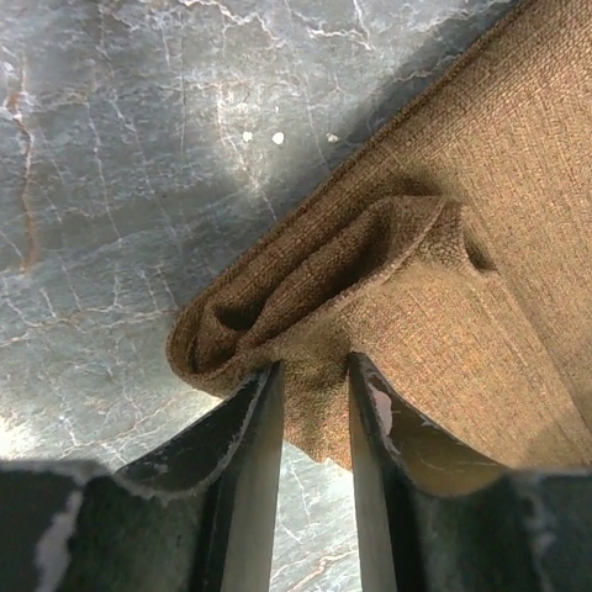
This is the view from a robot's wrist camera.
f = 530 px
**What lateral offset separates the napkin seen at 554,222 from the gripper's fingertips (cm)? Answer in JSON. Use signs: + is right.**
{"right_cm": 7.3}

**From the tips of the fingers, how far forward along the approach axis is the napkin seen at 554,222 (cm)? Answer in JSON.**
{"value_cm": 3.9}

